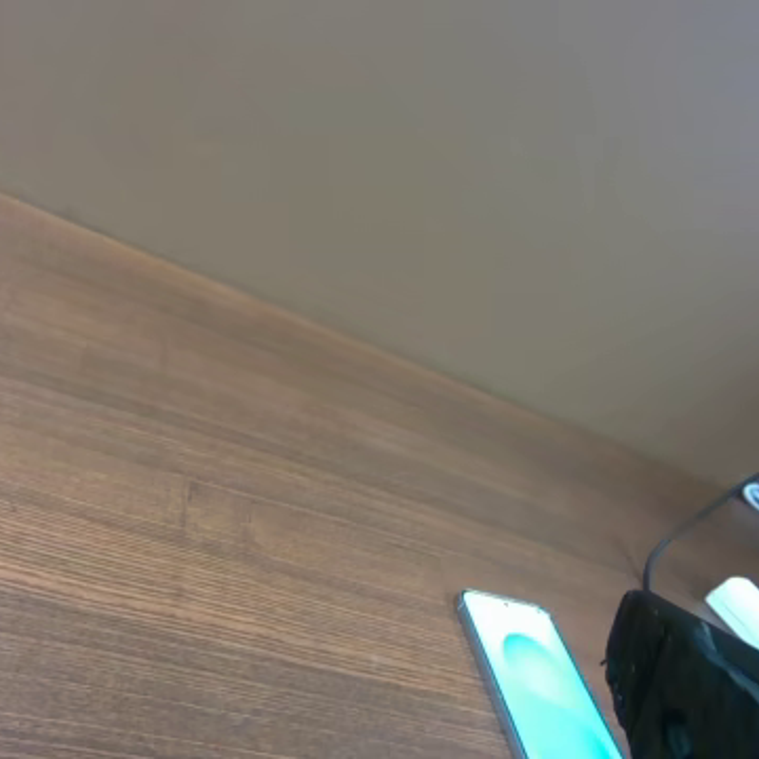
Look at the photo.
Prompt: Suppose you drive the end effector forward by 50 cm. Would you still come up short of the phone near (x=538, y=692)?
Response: nope

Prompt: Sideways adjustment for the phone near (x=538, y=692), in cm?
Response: right by 13.5 cm

